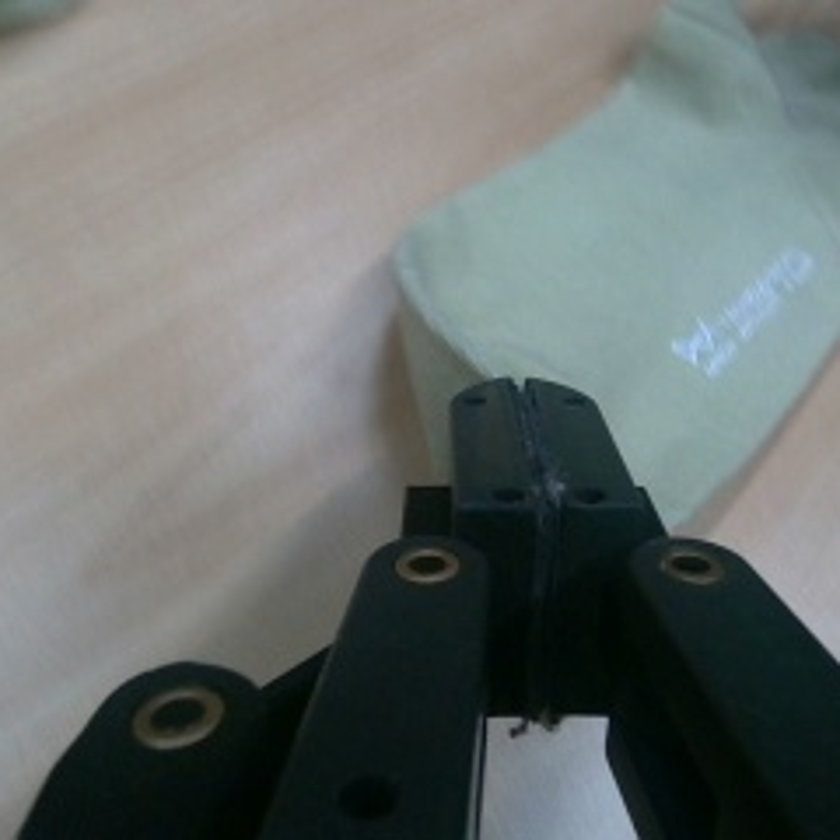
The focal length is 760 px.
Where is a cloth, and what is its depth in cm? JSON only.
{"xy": [684, 264], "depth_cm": 16.3}
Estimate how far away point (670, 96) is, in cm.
19.1
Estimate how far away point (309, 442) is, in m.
0.128
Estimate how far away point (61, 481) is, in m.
0.116
